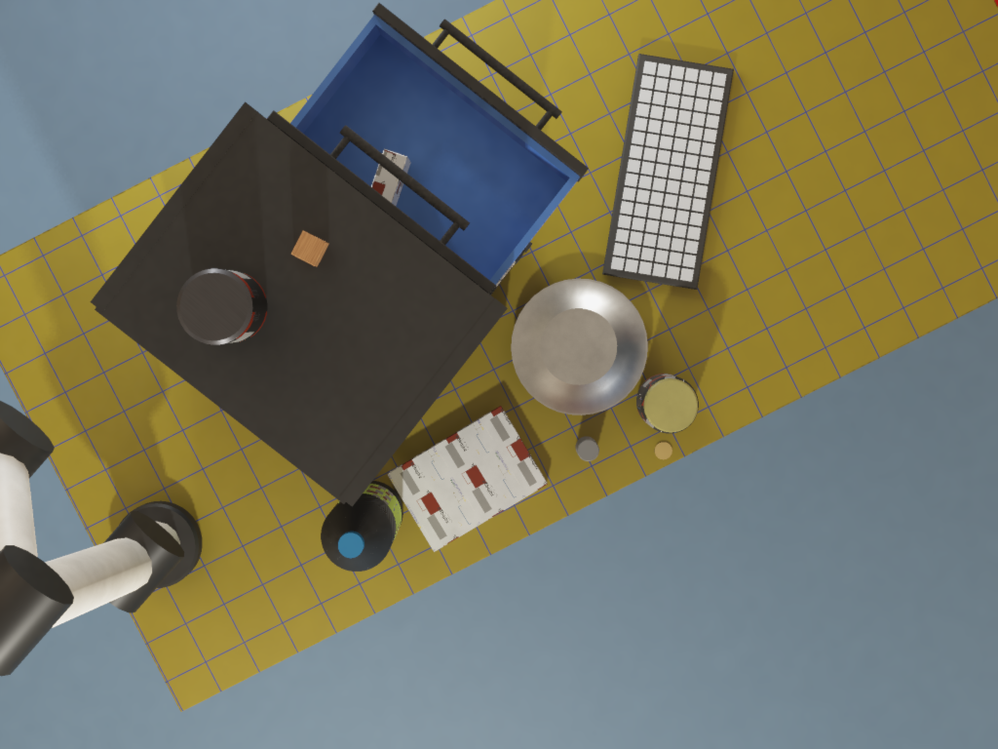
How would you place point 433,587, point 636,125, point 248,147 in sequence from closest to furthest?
point 248,147 < point 636,125 < point 433,587

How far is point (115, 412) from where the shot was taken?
2.241 metres

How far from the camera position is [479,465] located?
2.218 meters

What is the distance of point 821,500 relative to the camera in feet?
9.542

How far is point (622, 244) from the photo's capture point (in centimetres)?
221.4

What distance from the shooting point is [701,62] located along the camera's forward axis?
222.1 centimetres

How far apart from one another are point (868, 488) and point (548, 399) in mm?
921

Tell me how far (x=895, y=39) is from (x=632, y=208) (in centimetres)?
42.4

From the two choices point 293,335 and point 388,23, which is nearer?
point 293,335

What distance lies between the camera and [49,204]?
2.887 metres

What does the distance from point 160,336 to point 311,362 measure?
159 millimetres

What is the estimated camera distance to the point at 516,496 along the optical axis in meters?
2.219

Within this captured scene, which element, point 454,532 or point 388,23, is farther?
point 454,532

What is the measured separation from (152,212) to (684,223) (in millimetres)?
723

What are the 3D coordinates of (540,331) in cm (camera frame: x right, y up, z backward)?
(5.6, 5.9, -223.0)

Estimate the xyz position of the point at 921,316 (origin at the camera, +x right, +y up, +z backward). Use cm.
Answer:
(57.7, 7.9, -223.5)

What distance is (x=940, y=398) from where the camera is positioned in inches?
114.20
